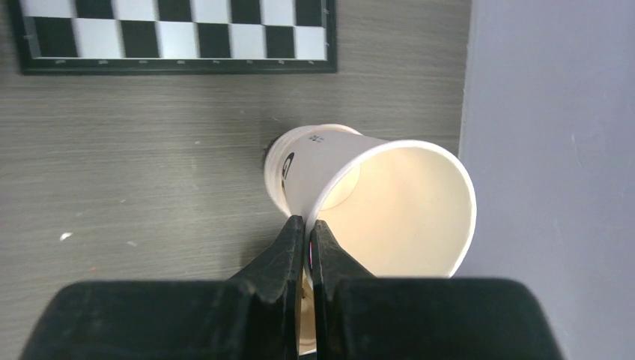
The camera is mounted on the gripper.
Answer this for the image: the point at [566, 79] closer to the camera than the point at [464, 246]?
no
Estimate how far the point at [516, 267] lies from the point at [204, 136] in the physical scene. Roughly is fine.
approximately 18 in
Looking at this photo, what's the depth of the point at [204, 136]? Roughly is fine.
approximately 15 in
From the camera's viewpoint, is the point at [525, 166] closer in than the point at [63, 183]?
no
